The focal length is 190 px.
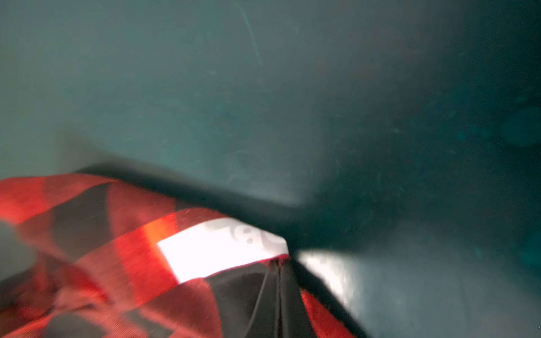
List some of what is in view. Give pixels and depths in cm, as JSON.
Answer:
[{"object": "white neck label", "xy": [216, 251], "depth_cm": 10.1}]

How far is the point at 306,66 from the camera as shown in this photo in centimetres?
8.4

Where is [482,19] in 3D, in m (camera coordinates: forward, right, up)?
(0.064, 0.070, 0.046)

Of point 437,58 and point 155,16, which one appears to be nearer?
point 437,58

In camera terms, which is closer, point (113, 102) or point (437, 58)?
point (437, 58)

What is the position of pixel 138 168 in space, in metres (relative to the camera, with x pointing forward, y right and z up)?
(0.128, -0.091, -0.002)

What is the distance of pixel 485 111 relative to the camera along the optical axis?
6.8 cm

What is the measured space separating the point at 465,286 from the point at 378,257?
0.034m

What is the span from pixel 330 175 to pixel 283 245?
41 mm

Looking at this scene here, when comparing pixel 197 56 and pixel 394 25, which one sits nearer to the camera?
pixel 394 25

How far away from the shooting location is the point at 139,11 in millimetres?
105

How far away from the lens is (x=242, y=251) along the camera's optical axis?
0.323 feet

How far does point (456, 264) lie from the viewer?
0.079 m

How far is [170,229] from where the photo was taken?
0.107 metres

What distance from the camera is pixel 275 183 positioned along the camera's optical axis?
0.098 metres

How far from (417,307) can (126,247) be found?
0.507 feet

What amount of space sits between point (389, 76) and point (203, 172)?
10.1 centimetres

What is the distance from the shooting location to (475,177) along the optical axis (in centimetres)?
7.2
